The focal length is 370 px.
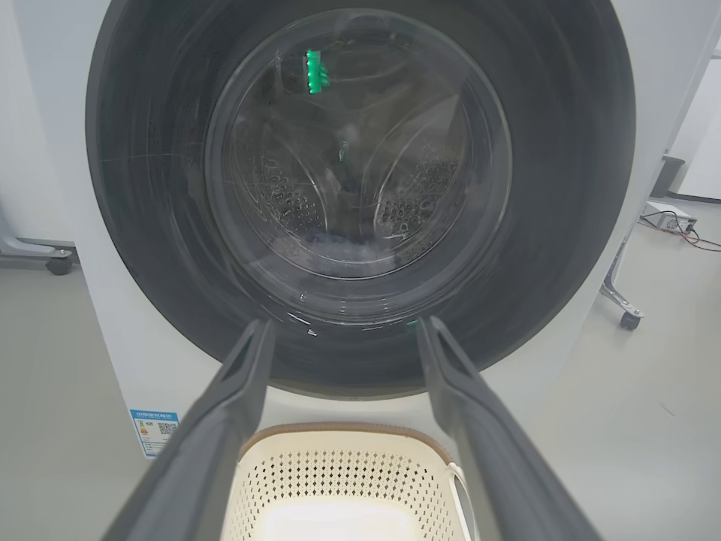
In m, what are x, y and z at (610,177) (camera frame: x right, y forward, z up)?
(0.204, 0.310, 0.075)

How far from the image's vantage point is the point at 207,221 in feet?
1.225

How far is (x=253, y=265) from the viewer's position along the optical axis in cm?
41.1

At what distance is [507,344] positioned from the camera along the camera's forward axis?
1.249ft

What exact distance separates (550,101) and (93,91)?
373 millimetres

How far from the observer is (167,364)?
0.462 meters

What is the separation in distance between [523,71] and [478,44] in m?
0.042

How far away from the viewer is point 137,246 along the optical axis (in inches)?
13.81

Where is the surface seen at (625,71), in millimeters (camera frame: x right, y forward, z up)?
(195, 278, 146)

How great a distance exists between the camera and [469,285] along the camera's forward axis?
38.9cm

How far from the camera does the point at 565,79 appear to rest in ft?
0.992

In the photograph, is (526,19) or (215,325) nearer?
(526,19)

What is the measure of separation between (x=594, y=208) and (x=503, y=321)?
0.431ft

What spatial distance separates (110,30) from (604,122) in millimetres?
389

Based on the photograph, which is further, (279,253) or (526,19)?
(279,253)

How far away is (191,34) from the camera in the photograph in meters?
0.299

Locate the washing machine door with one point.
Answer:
(360, 173)
